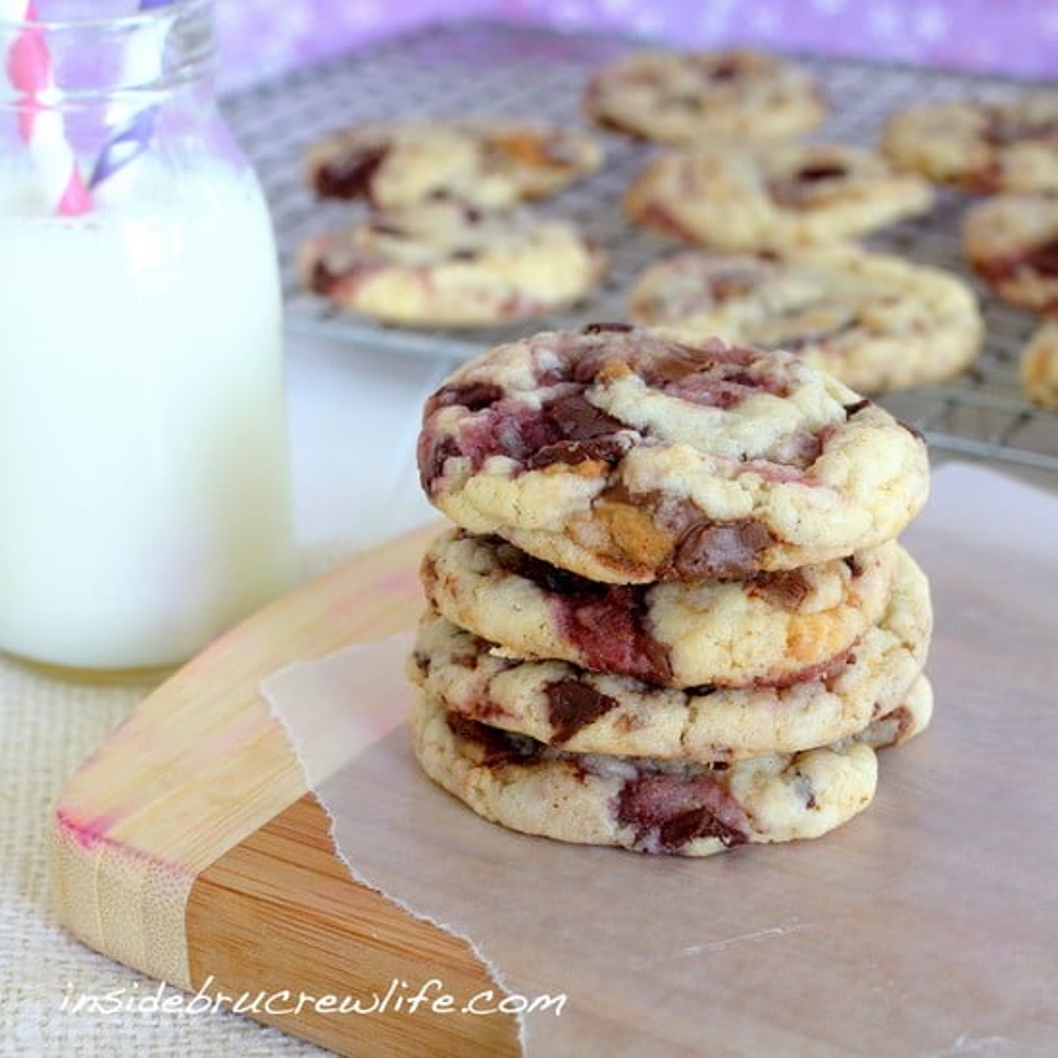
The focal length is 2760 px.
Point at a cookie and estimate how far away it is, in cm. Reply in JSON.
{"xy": [691, 708], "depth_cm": 39.4}
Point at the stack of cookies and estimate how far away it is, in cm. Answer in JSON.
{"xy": [664, 593], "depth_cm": 39.4}
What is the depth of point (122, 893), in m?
0.398
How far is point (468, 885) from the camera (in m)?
0.393
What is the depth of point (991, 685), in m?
0.444
